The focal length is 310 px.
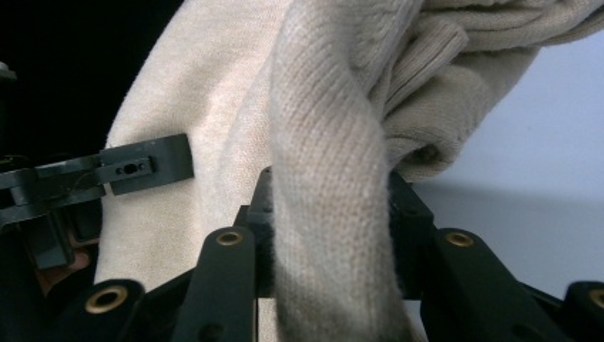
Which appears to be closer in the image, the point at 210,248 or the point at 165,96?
the point at 210,248

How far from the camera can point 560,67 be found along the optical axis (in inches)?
10.48

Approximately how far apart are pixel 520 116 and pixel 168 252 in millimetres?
302

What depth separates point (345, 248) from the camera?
6.3 centimetres

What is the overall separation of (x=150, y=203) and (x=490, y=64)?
175 millimetres

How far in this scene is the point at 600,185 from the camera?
22.8 centimetres

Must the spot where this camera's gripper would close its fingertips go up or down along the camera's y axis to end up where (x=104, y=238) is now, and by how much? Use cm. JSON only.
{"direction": "down", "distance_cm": 3.4}

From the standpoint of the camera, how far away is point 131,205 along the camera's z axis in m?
0.18

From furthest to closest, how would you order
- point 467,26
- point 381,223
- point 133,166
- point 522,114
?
point 522,114, point 133,166, point 467,26, point 381,223

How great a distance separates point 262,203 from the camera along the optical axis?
0.275 feet

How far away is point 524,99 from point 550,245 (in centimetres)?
12.8

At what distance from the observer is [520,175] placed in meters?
0.26

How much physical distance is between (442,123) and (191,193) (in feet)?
0.44

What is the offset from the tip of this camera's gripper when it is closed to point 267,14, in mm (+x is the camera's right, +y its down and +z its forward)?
(-24, -77, 27)

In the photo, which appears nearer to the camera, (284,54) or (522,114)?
(284,54)

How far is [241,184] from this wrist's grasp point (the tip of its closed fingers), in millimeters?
34

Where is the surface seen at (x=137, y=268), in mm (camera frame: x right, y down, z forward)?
(-94, 56, 176)

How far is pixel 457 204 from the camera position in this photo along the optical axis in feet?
0.92

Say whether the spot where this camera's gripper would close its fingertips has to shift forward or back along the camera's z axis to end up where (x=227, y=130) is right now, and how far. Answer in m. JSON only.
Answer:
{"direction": "forward", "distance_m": 0.035}

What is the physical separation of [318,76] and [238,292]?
0.153 ft

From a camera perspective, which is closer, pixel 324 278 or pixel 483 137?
pixel 324 278

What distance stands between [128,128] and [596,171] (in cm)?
32.5

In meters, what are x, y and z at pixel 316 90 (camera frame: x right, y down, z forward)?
(0.003, -0.017, 0.067)

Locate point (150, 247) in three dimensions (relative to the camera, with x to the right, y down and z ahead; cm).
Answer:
(-8.6, 4.4, 17.6)

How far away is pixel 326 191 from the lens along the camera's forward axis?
6.4 centimetres

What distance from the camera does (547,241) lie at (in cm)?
23.5

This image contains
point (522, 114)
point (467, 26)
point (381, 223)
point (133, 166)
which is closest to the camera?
point (381, 223)
